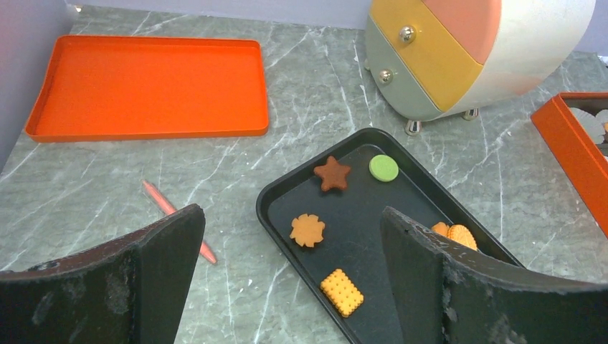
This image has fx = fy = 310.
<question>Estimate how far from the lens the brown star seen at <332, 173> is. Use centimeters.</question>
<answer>~43.0 centimeters.</answer>
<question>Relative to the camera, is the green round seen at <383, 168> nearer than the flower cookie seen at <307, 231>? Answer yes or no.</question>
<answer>No.</answer>
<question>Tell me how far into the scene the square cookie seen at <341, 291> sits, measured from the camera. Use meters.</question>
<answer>~0.361 meters.</answer>
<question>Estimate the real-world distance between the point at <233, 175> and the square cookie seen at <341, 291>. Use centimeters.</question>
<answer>~20.6 centimeters.</answer>
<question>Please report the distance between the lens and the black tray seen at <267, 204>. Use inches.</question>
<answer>~16.1 inches.</answer>
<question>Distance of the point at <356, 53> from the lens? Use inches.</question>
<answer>~23.4 inches.</answer>
